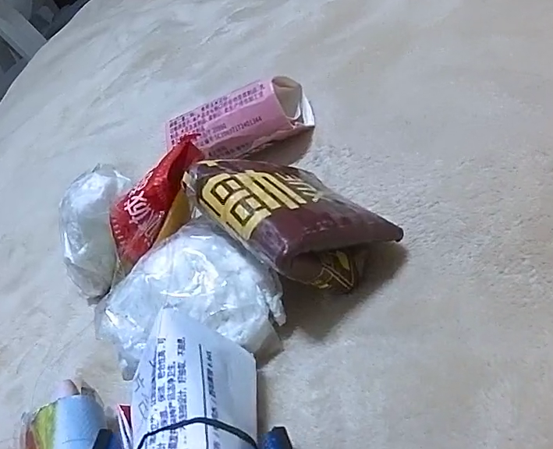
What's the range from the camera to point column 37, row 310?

Point column 37, row 310 sits about 8.8 inches away.

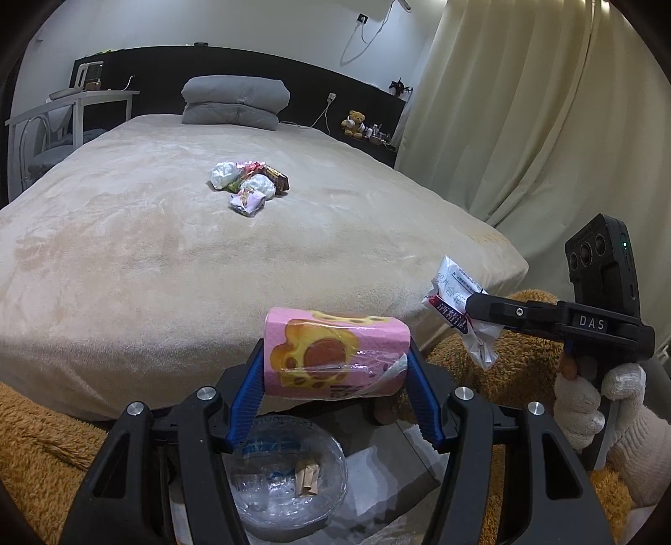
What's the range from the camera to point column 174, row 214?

Point column 174, row 214 sits about 11.6 inches away.

